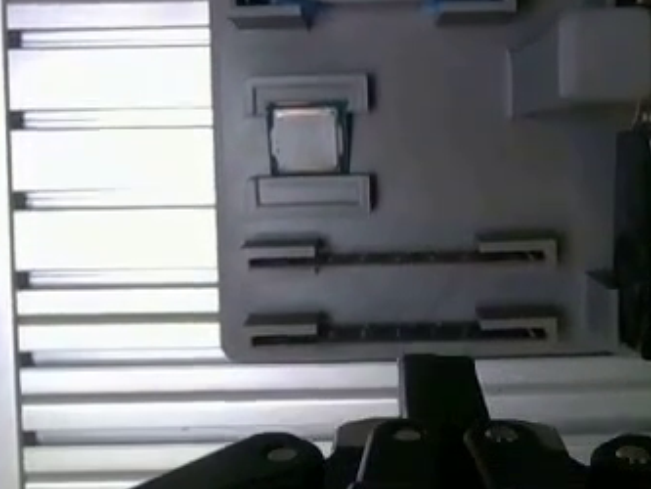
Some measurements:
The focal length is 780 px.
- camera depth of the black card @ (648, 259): 29.8 cm.
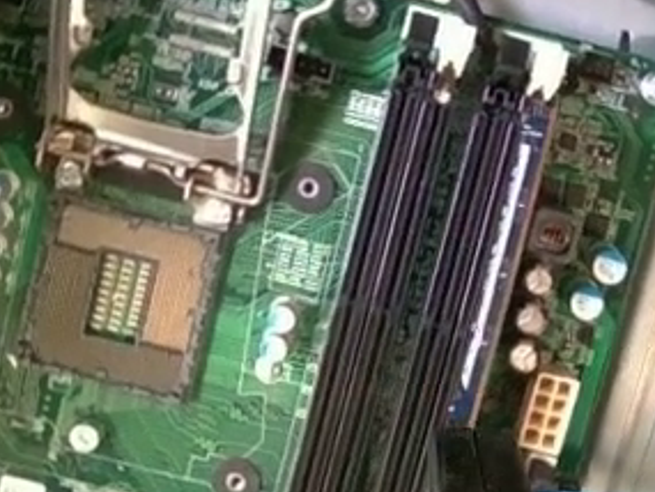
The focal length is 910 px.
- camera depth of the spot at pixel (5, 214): 22.4 cm.
